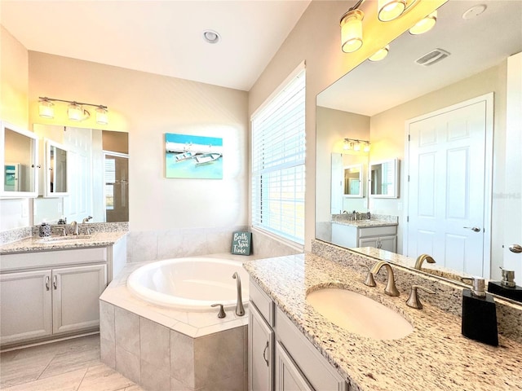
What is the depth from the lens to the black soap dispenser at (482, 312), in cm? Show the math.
Edges: (480, 277), (480, 342)
Physical size across the view ≈ 18.8 cm
Apparent size = 342 - 277 = 65 px
Focal length ≈ 220 px
Depth = focal length * physical size / apparent size = 220 * 18.8 / 65 = 63.6 cm
